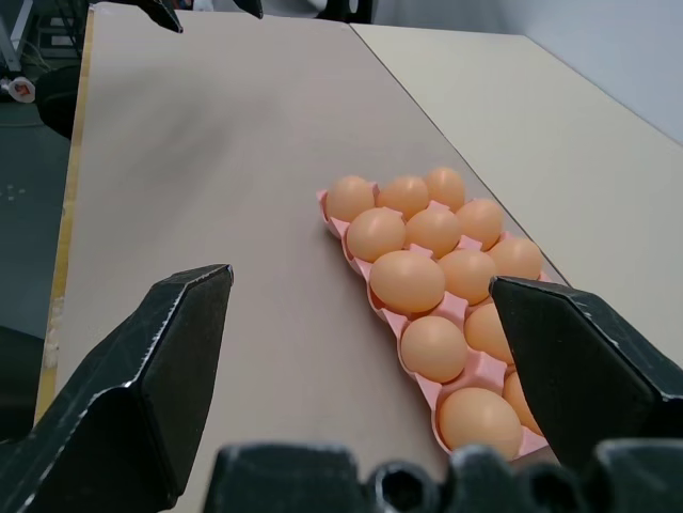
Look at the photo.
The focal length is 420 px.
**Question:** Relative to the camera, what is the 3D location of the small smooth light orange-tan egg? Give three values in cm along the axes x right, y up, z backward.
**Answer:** [4.3, -1.6, -25.9]

